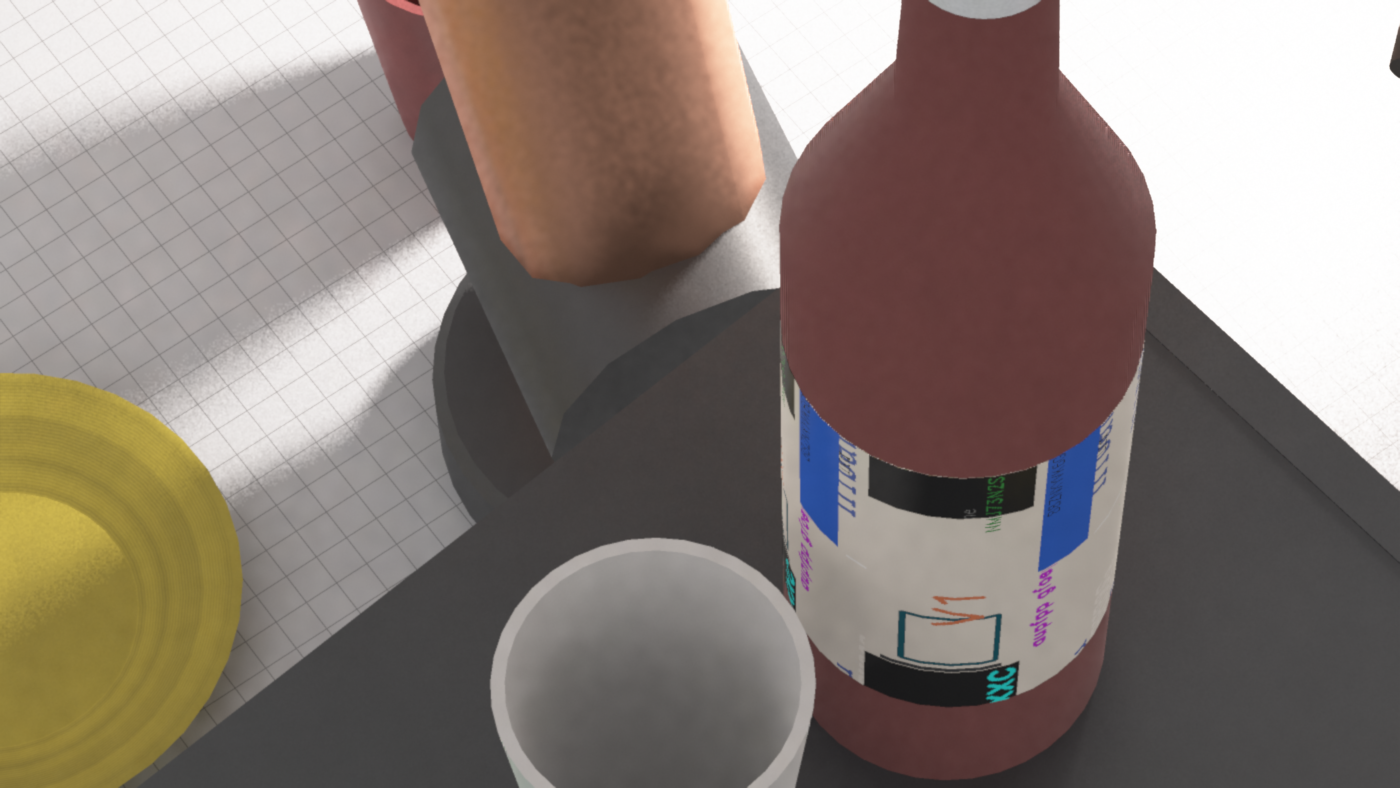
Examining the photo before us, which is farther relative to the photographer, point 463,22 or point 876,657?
point 463,22

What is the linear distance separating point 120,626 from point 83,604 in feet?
0.05

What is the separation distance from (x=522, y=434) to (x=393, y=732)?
0.36m

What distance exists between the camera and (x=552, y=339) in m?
1.32

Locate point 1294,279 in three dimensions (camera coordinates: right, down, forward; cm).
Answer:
(19.3, -3.7, 148.7)

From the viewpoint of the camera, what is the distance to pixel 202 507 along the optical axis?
1434mm

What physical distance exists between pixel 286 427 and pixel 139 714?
0.375ft

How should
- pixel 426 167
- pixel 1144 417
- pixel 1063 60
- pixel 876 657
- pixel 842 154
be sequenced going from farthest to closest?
1. pixel 1063 60
2. pixel 426 167
3. pixel 1144 417
4. pixel 876 657
5. pixel 842 154

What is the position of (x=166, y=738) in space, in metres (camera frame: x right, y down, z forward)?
(-0.162, 0.105, 1.393)

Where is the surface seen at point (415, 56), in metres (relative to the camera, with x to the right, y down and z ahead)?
(-0.090, -0.106, 1.441)

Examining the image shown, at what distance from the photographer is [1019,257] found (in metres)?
0.89

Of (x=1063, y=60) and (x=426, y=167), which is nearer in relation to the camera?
(x=426, y=167)

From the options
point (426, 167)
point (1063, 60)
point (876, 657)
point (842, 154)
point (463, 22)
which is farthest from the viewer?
point (1063, 60)

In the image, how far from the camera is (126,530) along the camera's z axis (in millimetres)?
1444

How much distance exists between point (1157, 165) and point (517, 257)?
10.71 inches

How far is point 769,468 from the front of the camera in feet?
3.63

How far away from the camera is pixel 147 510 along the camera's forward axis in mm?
1442

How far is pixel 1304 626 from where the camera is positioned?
1084 millimetres

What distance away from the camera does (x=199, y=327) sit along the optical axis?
1.49 m

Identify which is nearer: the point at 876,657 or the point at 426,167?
the point at 876,657

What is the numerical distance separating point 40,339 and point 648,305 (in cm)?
27.0

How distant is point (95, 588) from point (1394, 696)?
506 millimetres

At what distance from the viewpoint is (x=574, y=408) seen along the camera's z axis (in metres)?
1.32
